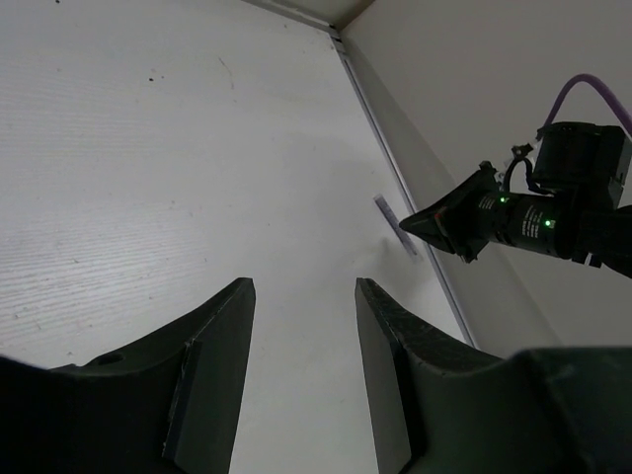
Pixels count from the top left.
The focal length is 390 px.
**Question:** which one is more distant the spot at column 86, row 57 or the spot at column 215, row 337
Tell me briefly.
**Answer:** the spot at column 86, row 57

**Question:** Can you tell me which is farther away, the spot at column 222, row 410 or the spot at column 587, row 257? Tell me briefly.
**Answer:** That's the spot at column 587, row 257.

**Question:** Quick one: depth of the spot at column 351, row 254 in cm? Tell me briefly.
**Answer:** About 47.9 cm from the camera.

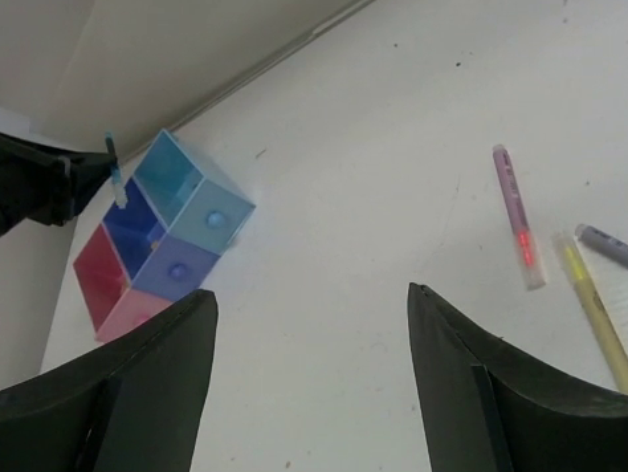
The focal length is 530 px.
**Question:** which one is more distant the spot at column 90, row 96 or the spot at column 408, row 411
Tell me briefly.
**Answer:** the spot at column 90, row 96

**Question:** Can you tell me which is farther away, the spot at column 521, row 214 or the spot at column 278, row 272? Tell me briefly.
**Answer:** That's the spot at column 278, row 272.

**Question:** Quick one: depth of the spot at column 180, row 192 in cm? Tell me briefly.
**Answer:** About 72.4 cm from the camera.

